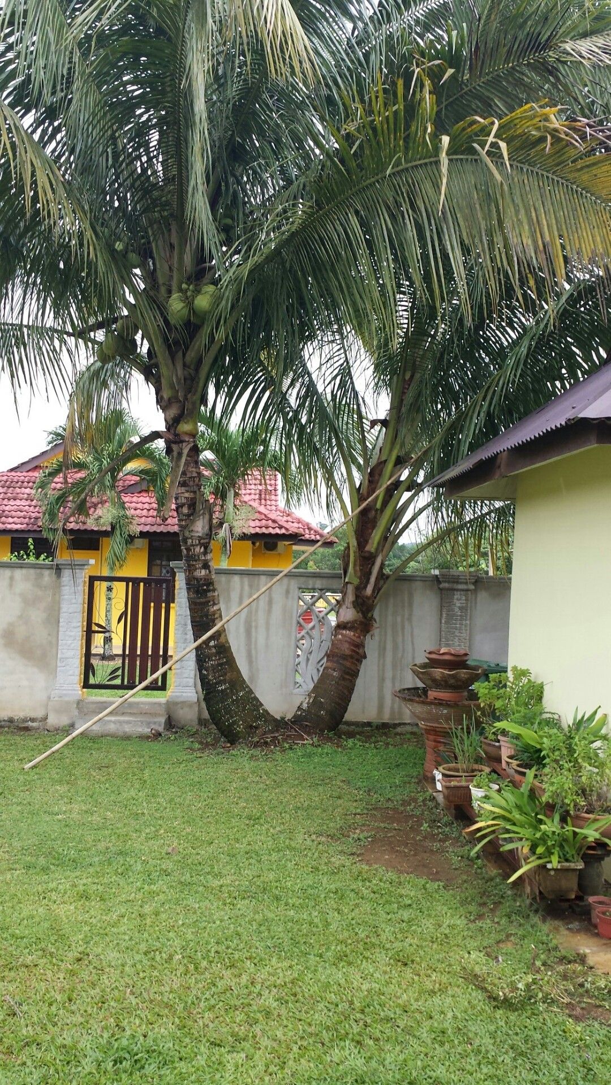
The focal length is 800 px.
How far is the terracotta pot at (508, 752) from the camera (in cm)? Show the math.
Edges: (501, 735), (505, 769)
Real span: about 19.9 cm
Span in pixels = sqrt((505 - 501)^2 + (769 - 735)^2) = 34 px
Depth = focal length * real span / span in pixels = 800 * 19.9 / 34 = 468.2 cm
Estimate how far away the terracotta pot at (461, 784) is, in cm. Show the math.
Edges: (438, 769), (488, 769)
Real span: about 32.1 cm
Span in pixels = 488 - 438 = 50 px
Depth = focal length * real span / span in pixels = 800 * 32.1 / 50 = 513.6 cm
